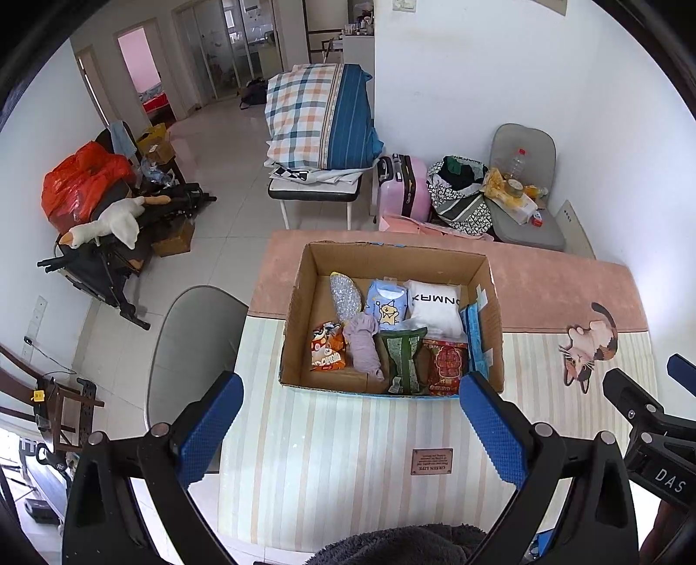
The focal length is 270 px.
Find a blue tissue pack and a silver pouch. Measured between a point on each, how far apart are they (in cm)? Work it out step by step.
Blue tissue pack: at (385, 302), depth ≈ 48.5 cm
Silver pouch: at (345, 296), depth ≈ 48.0 cm
Difference in the image plane ≈ 7.5 cm
Depth difference = 48.5 − 48.0 = 0.5 cm
Total distance = √(difference in the image plane² + depth difference²) = √(7.5² + 0.5²) = 7.5 cm
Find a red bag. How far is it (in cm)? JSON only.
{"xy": [446, 365], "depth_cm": 41.0}
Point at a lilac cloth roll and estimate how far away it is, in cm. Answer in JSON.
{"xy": [363, 346], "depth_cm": 42.3}
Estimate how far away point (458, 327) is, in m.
0.432
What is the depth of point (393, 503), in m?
0.342
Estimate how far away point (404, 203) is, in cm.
107.9
